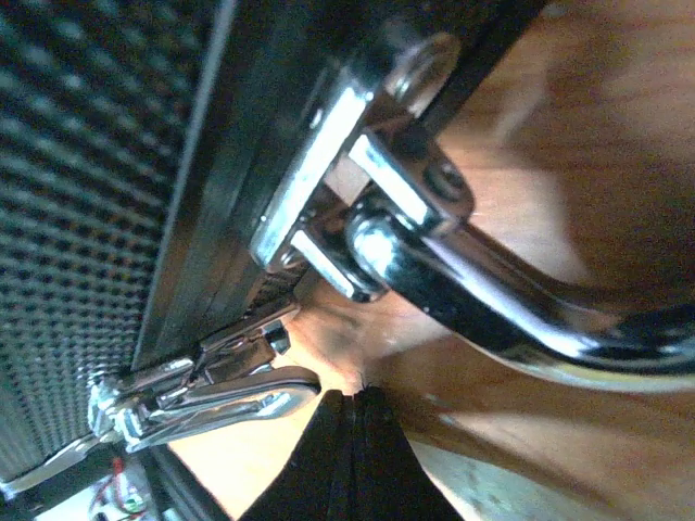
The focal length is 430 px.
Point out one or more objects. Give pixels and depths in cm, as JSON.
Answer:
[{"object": "chrome handle", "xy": [510, 315], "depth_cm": 4.2}, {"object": "silver latch", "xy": [206, 391], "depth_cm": 7.8}]

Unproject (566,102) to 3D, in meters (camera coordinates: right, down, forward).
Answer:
(0.026, -0.018, 0.049)

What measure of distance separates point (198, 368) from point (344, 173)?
0.177 feet

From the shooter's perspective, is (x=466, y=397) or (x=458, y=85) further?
(x=466, y=397)

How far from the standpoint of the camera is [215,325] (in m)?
0.08

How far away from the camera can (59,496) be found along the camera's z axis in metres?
0.33

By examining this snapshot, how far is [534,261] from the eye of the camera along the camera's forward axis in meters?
0.06

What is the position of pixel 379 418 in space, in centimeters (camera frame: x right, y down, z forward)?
(0.5, 2.8, 7.4)

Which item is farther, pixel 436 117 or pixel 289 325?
pixel 289 325

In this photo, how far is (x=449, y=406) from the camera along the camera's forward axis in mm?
78

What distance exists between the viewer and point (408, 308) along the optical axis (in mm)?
78

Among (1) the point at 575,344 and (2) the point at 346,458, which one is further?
(2) the point at 346,458

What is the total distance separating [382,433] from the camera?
0.07 metres

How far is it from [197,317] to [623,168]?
0.215 feet

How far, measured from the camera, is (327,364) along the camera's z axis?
0.10 m

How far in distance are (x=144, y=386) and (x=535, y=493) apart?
70 mm

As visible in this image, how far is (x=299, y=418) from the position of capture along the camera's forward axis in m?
0.12

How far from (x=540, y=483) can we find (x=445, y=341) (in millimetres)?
27
